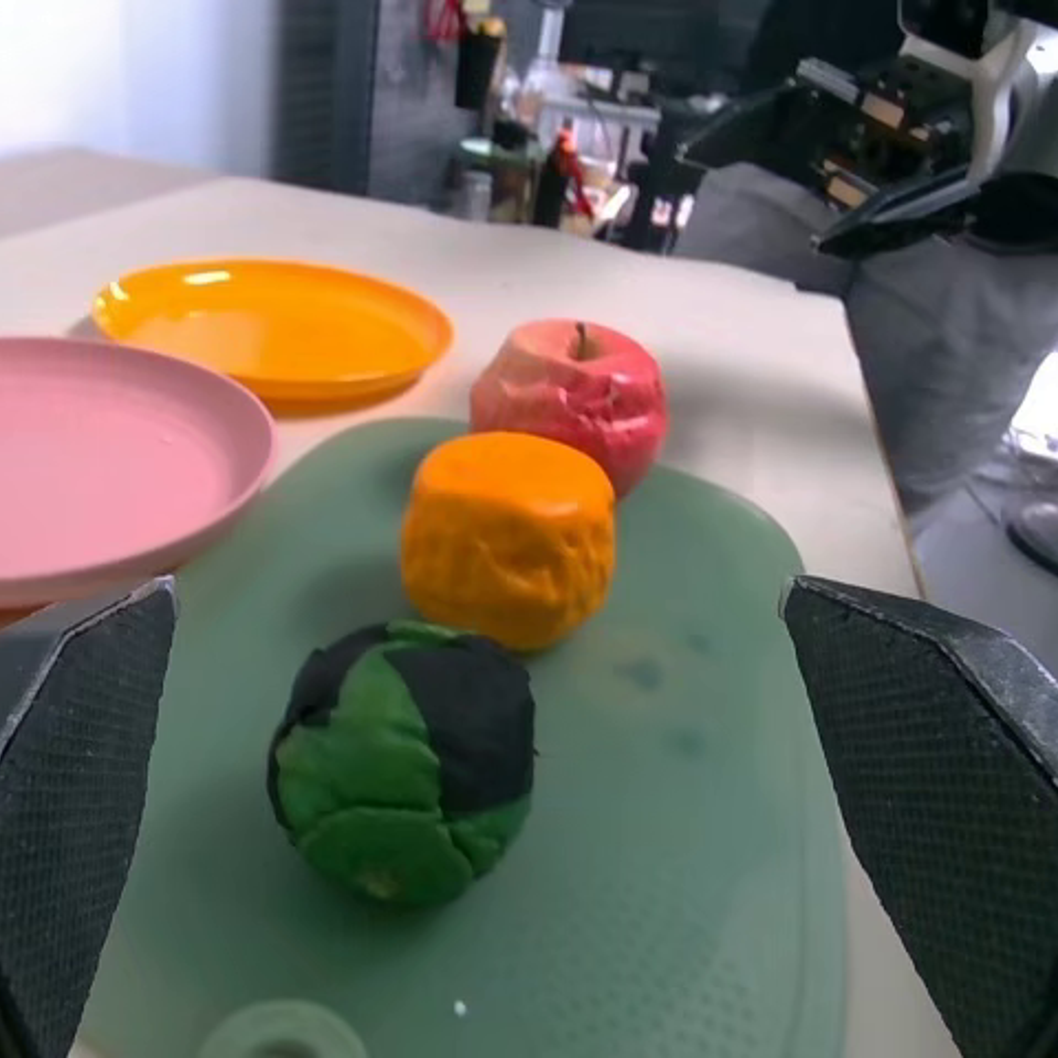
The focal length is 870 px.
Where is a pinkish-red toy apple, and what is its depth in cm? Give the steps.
Pixel: (574, 384)
Opposite edges: (497, 359), (664, 434)
Span in pixels = √((664 - 497)² + (434 - 359)²) = 183 px
Physical span ≈ 6.9 cm
Distance from the camera = focal length × physical span / span in pixels = 870 × 6.9 / 183 = 32.8 cm
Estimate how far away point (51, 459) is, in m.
0.342
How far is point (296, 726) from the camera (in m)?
0.178
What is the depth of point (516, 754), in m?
0.178
